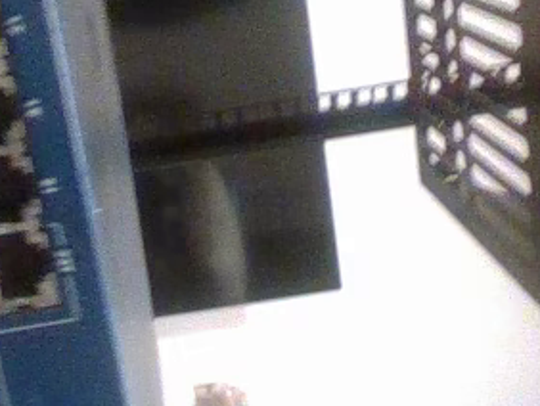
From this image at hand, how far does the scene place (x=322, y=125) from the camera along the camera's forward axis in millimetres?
983

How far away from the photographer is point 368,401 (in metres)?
4.18

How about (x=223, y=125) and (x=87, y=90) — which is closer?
(x=87, y=90)

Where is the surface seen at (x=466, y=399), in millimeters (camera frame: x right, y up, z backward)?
(722, -722, -4266)

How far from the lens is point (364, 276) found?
4044 mm

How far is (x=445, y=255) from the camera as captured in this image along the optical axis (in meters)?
4.08

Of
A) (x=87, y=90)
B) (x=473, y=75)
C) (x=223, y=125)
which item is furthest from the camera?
(x=223, y=125)

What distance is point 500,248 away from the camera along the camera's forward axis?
52.7cm

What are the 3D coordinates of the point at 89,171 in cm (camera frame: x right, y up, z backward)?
(-3.3, 0.6, -21.2)

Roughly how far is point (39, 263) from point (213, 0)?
3.012 ft

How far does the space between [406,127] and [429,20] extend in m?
0.38

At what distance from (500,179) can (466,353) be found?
379.1 centimetres

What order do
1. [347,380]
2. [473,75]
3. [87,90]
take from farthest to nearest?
[347,380]
[473,75]
[87,90]

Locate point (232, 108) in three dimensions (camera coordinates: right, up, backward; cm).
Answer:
(-3.5, 8.8, -109.1)

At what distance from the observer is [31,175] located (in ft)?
0.68

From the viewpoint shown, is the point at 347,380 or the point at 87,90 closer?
the point at 87,90

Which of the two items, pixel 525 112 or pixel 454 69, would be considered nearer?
pixel 525 112

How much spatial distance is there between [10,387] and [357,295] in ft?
12.69

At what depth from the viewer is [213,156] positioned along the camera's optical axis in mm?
1003

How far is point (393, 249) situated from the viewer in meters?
4.04

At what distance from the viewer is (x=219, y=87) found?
1.12 m

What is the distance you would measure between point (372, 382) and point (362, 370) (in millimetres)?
60

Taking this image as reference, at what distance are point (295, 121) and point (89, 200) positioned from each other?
0.78 meters
